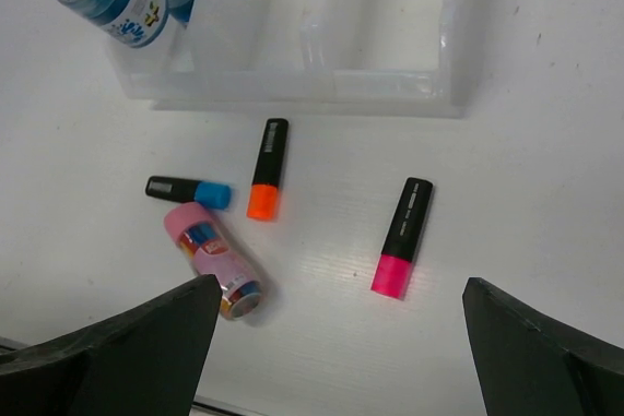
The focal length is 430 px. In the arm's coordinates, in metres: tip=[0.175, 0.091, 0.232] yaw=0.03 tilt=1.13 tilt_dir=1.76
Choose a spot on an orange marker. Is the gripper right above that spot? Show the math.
Orange marker: pixel (267, 169)
Where the gripper would land: (437, 314)
Offset right in the picture: about -0.157 m
Offset up in the picture: about 0.139 m
Picture right, in the arm's axes = (cos(yaw), sin(yaw)) = (cos(0.03), sin(0.03)) = (1.000, 0.030)
Picture up, in the arm's axes = (-sin(yaw), cos(yaw)) = (-0.030, 1.000)
Move = offset right * picture right + offset up * picture up = -0.157 * (1.000, 0.030) + 0.139 * (-0.030, 1.000) = (-0.161, 0.134) m
Goal = tip + move = (0.175, 0.091) + (-0.161, 0.134) = (0.014, 0.225) m
Length of the move = sqrt((-0.161)^2 + 0.134^2) = 0.209 m
Lined up (within 0.02 m)? 0.209 >= 0.02, so no
